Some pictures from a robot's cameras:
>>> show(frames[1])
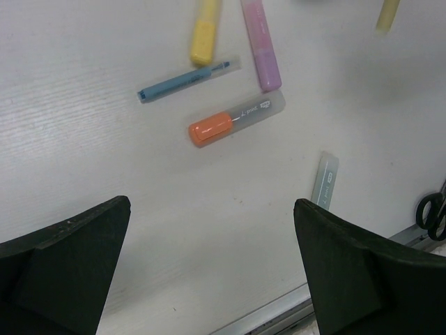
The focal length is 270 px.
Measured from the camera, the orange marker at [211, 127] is 28.0 cm away.
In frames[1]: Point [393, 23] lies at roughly 37.4 cm from the camera.
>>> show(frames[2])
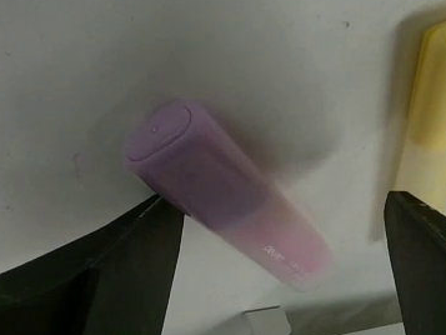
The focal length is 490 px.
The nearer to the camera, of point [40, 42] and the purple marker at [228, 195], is point [40, 42].
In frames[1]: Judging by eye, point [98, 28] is 26.6 cm from the camera.
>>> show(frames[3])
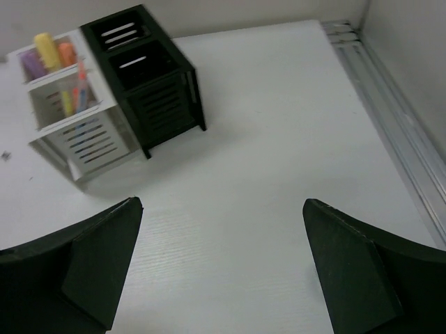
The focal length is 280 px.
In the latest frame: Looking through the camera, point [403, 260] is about 6.6 cm away.
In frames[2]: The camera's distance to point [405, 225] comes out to 11.8 cm.
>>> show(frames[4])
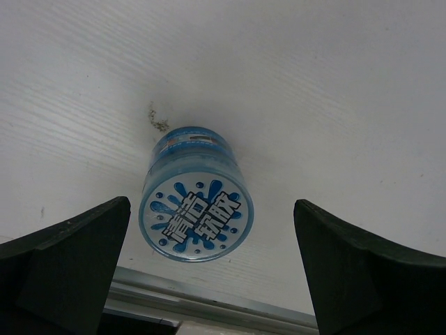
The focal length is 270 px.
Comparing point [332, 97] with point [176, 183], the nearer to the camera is point [176, 183].
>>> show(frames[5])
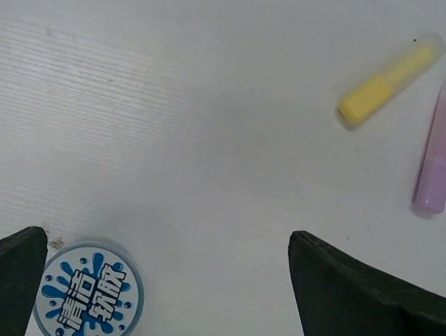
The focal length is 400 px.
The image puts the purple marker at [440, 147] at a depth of 36.3 cm.
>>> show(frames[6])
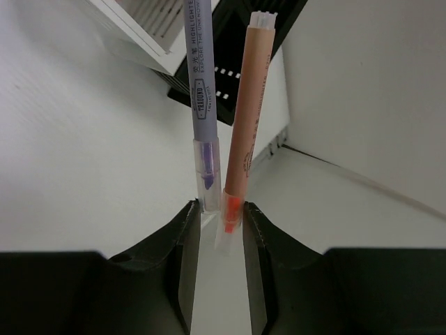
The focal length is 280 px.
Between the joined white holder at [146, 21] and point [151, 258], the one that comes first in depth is point [151, 258].
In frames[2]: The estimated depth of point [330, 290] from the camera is 23.6 cm.
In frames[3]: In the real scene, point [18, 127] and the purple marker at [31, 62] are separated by 16.4 cm, point to point.
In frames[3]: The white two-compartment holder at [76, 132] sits 33.4 cm from the camera.
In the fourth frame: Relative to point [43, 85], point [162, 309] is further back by 11.6 cm.
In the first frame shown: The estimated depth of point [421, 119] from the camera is 38.8 cm.
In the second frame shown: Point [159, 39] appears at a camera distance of 11.2 cm.
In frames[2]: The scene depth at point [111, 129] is 12.7 cm.
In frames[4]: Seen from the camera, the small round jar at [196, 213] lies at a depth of 14.8 cm.
